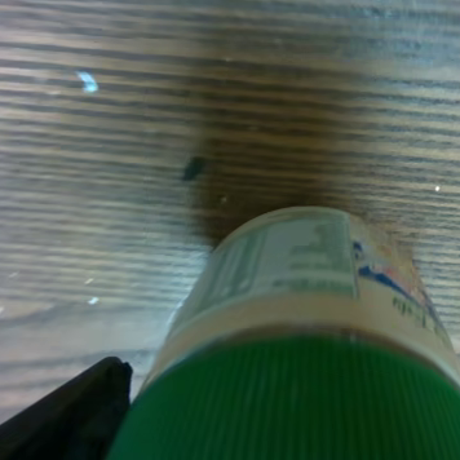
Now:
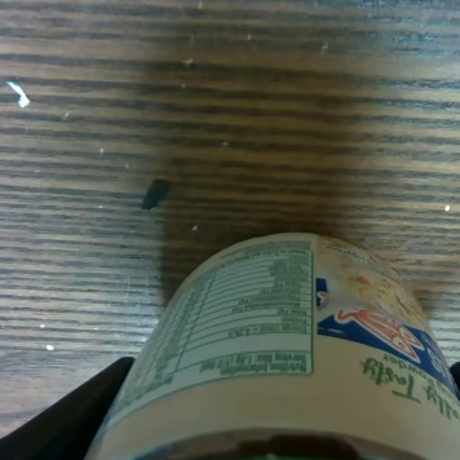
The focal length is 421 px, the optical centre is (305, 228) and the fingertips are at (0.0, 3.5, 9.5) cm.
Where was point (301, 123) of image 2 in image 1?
[317, 113]
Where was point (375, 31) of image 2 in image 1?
[381, 39]
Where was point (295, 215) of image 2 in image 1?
[309, 190]
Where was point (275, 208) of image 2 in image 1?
[293, 184]
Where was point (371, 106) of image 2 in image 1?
[375, 100]
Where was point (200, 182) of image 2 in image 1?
[231, 160]
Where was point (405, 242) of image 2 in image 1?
[400, 217]
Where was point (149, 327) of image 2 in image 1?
[179, 285]
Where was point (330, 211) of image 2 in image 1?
[338, 188]
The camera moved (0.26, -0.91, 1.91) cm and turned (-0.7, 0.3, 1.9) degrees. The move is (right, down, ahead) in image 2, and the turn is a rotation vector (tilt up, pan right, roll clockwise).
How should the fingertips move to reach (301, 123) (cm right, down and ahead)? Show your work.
In image 1: (317, 113)
Lens distortion: small
With the camera's turn undone = (317, 113) rotated by (0.7, -0.3, -1.9) degrees = (311, 107)
Shift in y = 107 - 123 = -16 px
Pixels from centre = 107 - 228 = -121 px
Depth = (focal length · move down - pixels from centre · move ahead) / shift = (421 · (-0.91) - (-121) · 1.91) / (-16) = (-383.11 - (-231.11)) / (-16) = -152 / (-16) = 9.5 cm
Right of the camera = (x - centre x) · depth / focal length = (301 - 305) · 9.5 / 421 = -0.1 cm
Down from the camera = (y - centre y) · depth / focal length = (123 - 228) · 9.5 / 421 = -2.4 cm
Offset = (right, down, depth) - fingertips = (-0.1, -2.4, 9.5) - (0.0, 3.5, 9.5) = (-0.1, -5.9, 0.0) cm
Between the fingers? no
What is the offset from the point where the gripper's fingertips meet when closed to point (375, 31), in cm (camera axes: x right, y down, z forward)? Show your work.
In image 1: (381, 39)
Lens distortion: small
With the camera's turn undone = (381, 39) rotated by (0.7, -0.3, -1.9) degrees = (373, 31)
Shift in x = 373 - 375 = -2 px, too small to triangulate
Depth by eye ≈ 8.5 cm
Right of the camera = (x - centre x) · depth / focal length = (375 - 305) · 8.5 / 421 = 1.4 cm
Down from the camera = (y - centre y) · depth / focal length = (31 - 228) · 8.5 / 421 = -4.0 cm
Offset = (right, down, depth) - fingertips = (1.4, -4.0, 8.5) - (0.0, 3.5, 9.5) = (1.4, -7.5, -1.0) cm
Between the fingers? no
